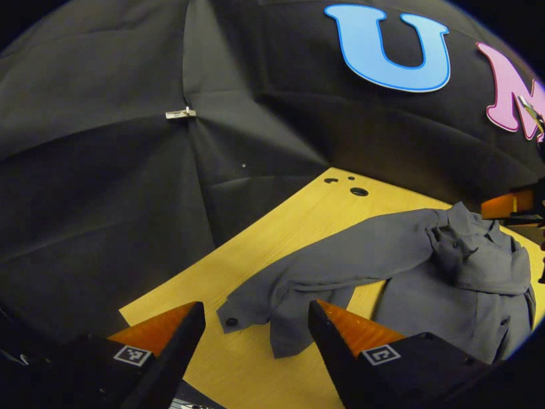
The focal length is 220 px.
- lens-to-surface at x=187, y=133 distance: 56.4 centimeters.
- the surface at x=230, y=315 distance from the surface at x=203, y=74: 68.2 centimeters.
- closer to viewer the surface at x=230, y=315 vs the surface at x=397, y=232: The surface at x=230, y=315.
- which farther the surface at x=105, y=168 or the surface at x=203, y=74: The surface at x=203, y=74.
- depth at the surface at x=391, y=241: 37.6 centimeters.
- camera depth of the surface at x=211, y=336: 20.7 centimeters.
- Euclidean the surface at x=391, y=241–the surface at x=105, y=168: 69.0 centimeters.
